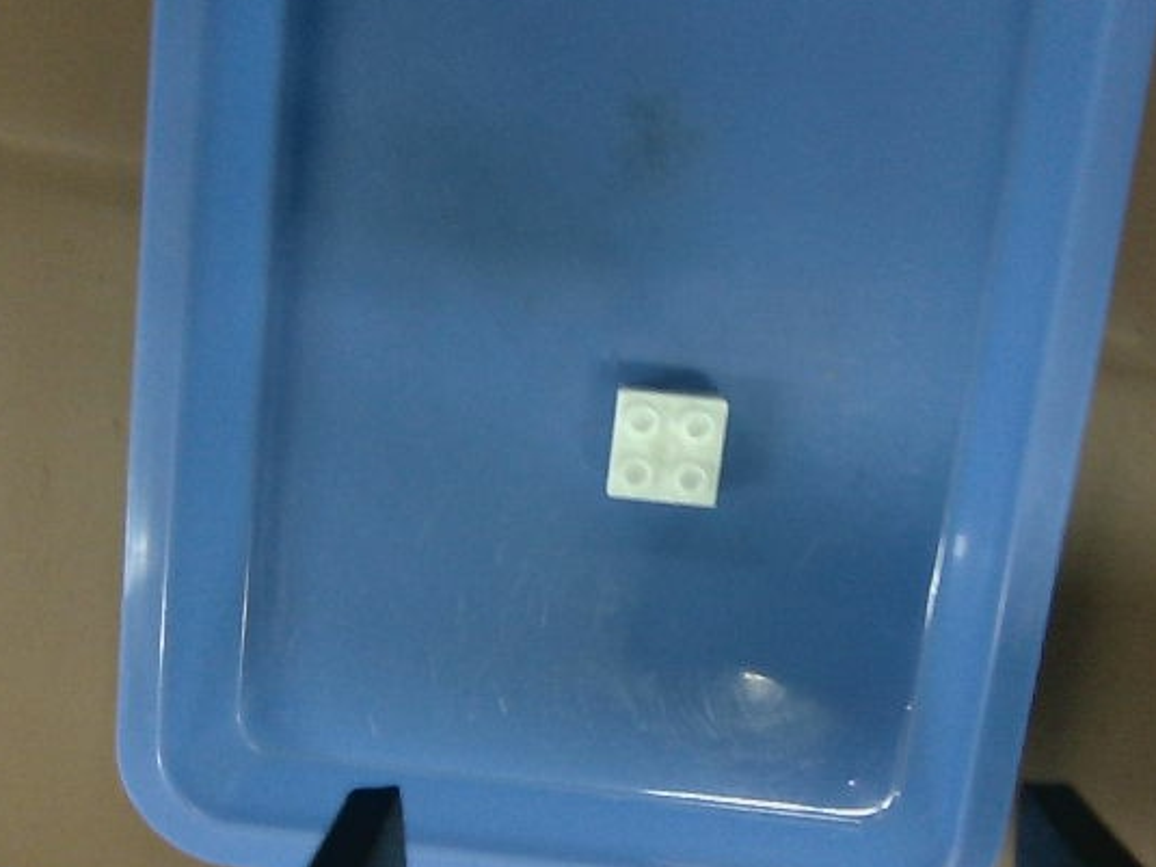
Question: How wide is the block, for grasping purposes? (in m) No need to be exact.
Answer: 0.03

